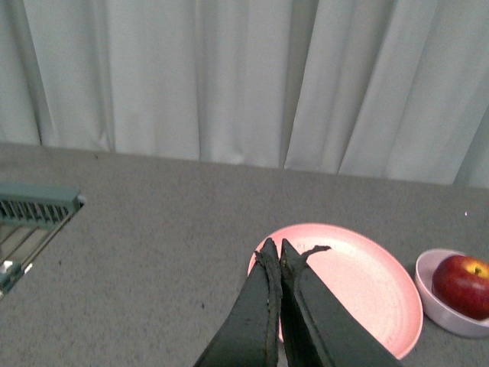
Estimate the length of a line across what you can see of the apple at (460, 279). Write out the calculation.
True size: about 7.5 cm
Edge pixels: (460, 254), (460, 313)
Size in pixels = 313 - 254 = 59 px
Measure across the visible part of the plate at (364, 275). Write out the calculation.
True size: about 21.2 cm
Edge pixels: (300, 224), (420, 329)
Size in pixels = sqrt((420 - 300)^2 + (329 - 224)^2) = 159 px
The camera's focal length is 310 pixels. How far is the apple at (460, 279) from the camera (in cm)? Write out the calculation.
Distance from the camera = focal length * true size / size in pixels = 310 * 7.5 / 59 = 39.4 cm
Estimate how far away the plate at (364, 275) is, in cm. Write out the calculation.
Distance from the camera = focal length * true size / size in pixels = 310 * 21.2 / 159 = 41.3 cm
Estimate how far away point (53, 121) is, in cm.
71.4
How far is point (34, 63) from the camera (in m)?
0.657
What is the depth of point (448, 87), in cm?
58.9
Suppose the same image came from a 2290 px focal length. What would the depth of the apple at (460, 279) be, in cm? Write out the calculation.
Distance from the camera = focal length * true size / size in pixels = 2290 * 7.5 / 59 = 291.1 cm
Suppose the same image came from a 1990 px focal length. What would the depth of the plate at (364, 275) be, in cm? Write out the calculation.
Distance from the camera = focal length * true size / size in pixels = 1990 * 21.2 / 159 = 265.3 cm
